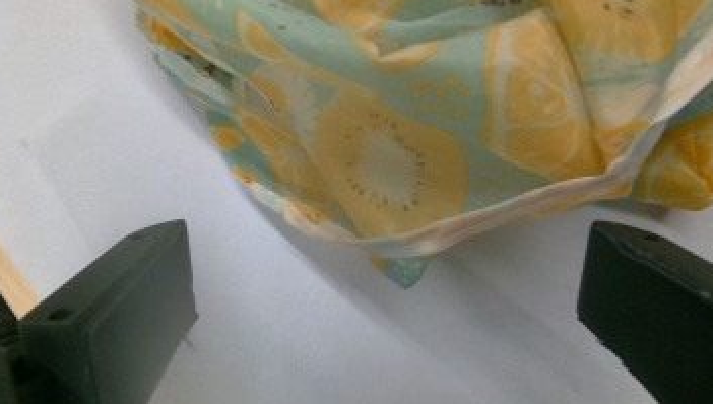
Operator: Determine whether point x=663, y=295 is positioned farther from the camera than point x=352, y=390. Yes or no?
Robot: no
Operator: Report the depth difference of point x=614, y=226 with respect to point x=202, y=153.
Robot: -9.5cm
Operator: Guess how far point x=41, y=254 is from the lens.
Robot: 18.8cm
